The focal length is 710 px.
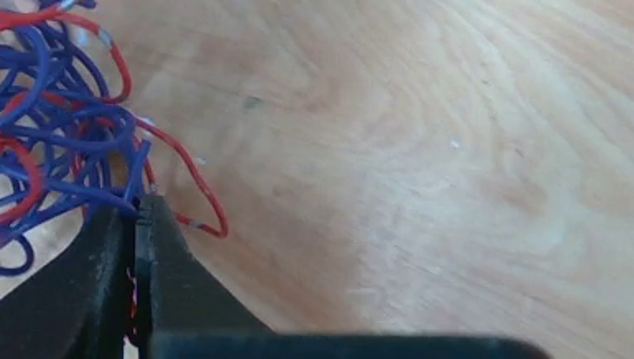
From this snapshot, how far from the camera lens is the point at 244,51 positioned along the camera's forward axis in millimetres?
163

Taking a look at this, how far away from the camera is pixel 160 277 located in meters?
0.096

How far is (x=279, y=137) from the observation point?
0.540 ft

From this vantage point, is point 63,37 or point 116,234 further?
point 63,37

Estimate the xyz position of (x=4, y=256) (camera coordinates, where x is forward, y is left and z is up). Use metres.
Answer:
(0.166, 0.077, -0.020)

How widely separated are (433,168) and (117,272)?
0.086 metres

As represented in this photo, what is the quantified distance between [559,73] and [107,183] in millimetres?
101

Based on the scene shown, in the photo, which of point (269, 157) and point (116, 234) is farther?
point (269, 157)

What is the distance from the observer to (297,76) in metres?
0.164

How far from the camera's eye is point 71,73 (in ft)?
0.487

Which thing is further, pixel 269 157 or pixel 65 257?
pixel 269 157

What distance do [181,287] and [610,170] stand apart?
10.9cm

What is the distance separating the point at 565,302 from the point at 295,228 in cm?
5.9

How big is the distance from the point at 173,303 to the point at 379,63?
92 mm

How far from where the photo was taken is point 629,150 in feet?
0.545

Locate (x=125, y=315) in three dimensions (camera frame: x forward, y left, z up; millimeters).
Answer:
(83, 23, -16)

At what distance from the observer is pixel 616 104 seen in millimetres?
165

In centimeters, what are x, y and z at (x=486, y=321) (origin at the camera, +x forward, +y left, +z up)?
(16.8, -3.5, -3.1)

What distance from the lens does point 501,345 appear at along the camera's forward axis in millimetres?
37

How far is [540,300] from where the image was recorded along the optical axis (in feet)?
0.551
